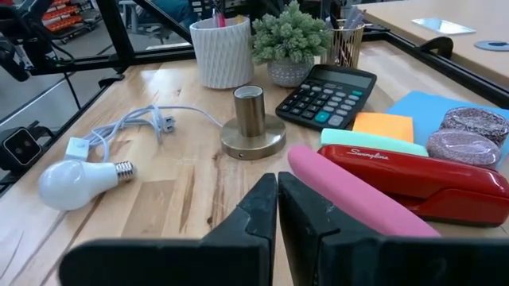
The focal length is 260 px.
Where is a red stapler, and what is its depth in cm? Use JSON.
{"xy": [455, 193], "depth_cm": 22.7}
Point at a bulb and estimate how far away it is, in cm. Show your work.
Position in the image: (75, 179)
Opposite edges: (87, 163), (87, 202)
Size in pixels = 202 - 163 = 39 px
Real size: about 4.5 cm
Distance = focal length * real size / size in pixels = 260 * 4.5 / 39 = 30.0 cm
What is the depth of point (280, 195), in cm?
9.6
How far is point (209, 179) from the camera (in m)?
0.328
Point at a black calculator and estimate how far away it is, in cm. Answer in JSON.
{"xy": [322, 106], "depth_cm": 40.8}
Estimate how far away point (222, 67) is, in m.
0.494
